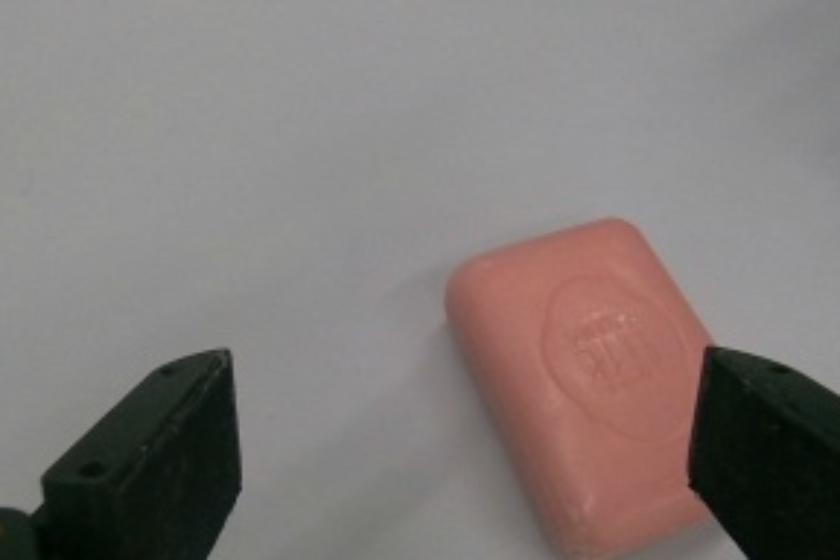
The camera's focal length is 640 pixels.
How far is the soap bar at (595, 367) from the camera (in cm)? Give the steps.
Real span ≈ 7.4 cm
Opposite edges: (536, 241), (673, 531)
Span in the image = √((673 - 536)² + (531 - 241)²) = 321 px
Distance from the camera = focal length · real span / span in the image = 640 · 7.4 / 321 = 14.8 cm
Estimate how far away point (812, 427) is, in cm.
7.4
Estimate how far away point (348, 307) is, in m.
0.18
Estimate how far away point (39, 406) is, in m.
0.17
